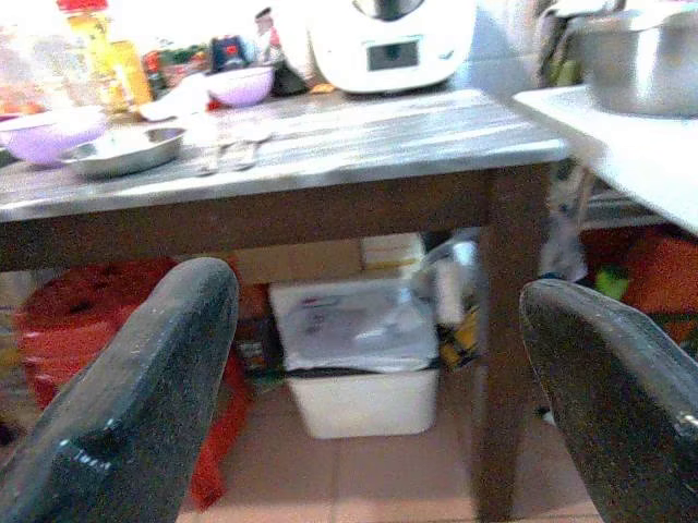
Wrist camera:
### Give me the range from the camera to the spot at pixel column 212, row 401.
8.8 centimeters

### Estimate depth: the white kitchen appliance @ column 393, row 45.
78.1 centimeters

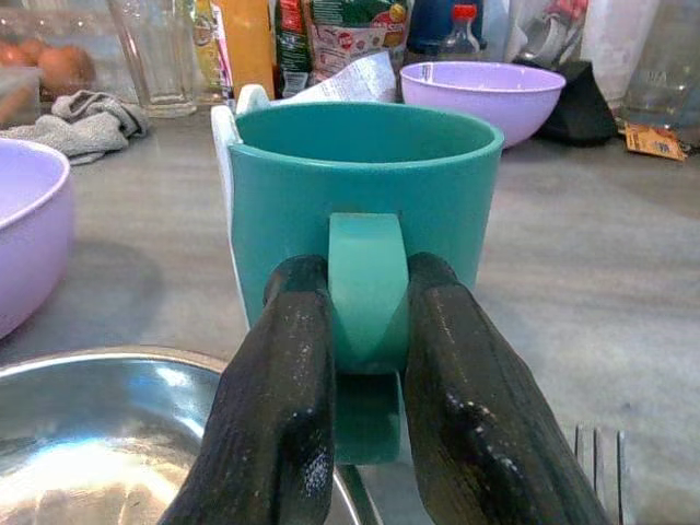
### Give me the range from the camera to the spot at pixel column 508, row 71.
43.3 centimeters

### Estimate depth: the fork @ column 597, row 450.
14.4 centimeters

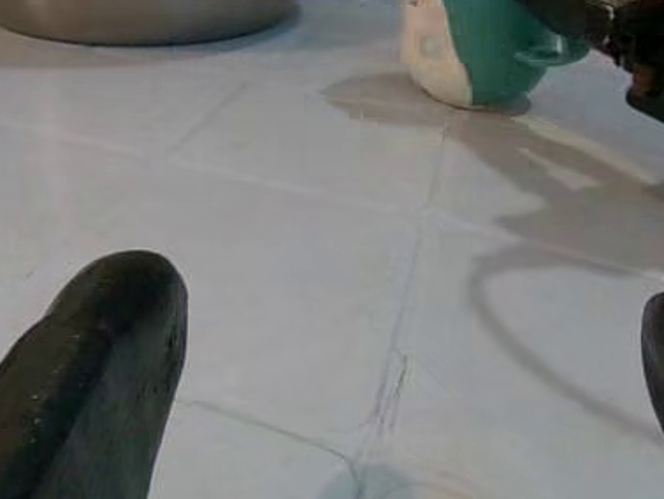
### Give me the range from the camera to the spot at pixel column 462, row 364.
18.6 centimeters

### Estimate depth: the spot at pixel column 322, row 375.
18.0 centimeters

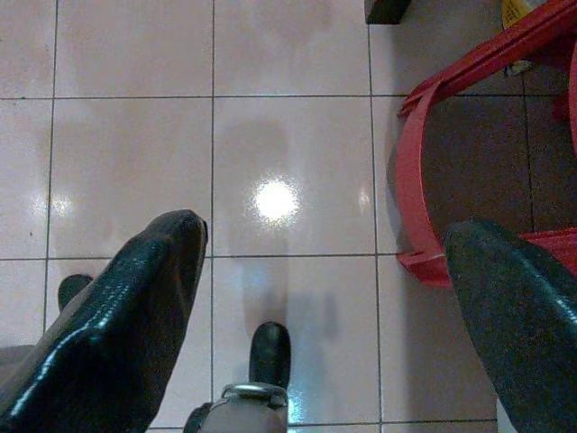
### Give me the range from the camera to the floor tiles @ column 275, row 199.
67.1 centimeters

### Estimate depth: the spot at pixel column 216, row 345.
64.6 centimeters

